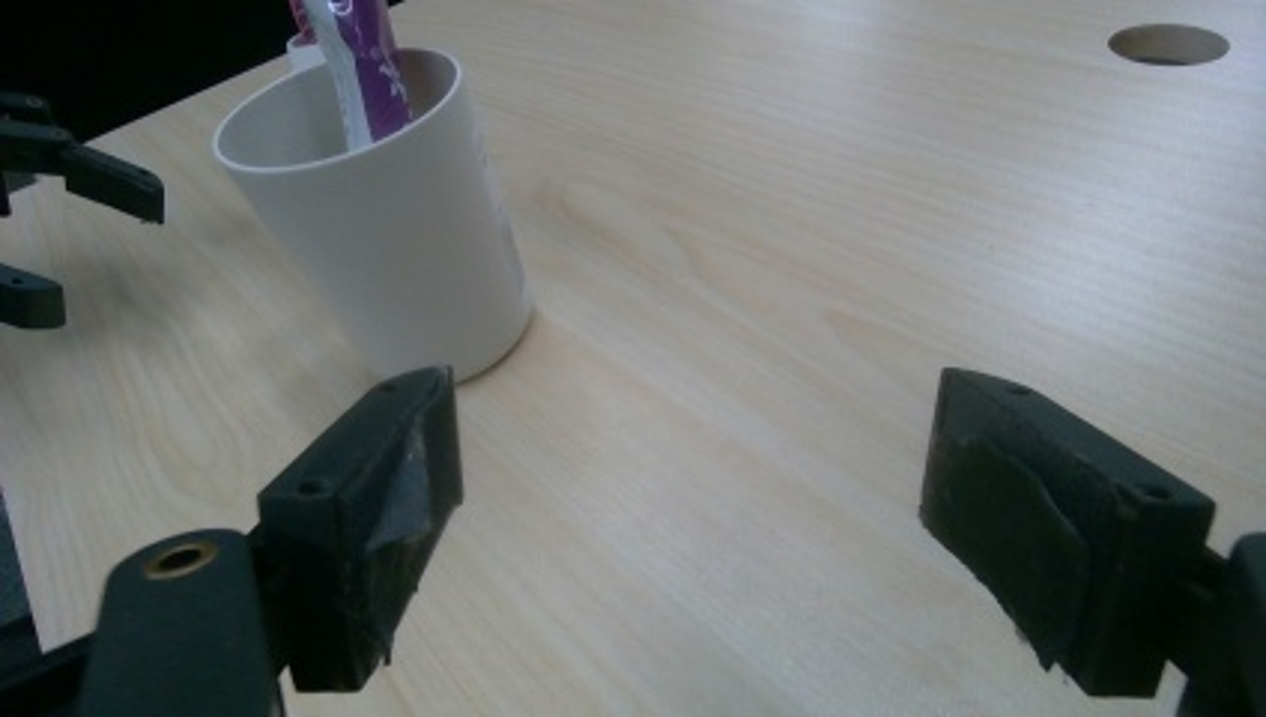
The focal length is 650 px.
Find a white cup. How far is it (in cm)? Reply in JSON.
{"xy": [383, 216], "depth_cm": 18.5}
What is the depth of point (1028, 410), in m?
0.079
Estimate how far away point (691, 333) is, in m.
0.242
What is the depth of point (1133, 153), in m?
0.270
